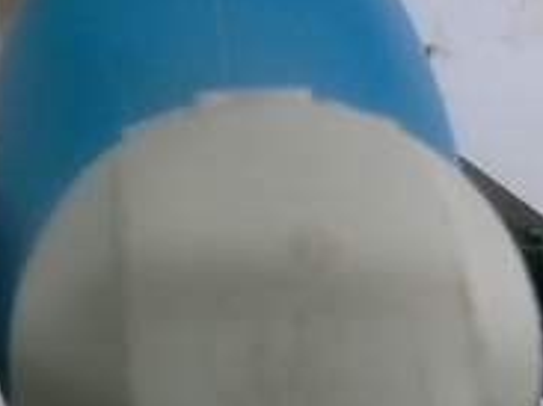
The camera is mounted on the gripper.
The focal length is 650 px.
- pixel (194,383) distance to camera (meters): 0.05
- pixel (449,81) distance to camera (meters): 0.36
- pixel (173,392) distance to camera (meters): 0.05
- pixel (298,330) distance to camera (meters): 0.06
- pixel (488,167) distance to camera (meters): 0.37
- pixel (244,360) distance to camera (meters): 0.05
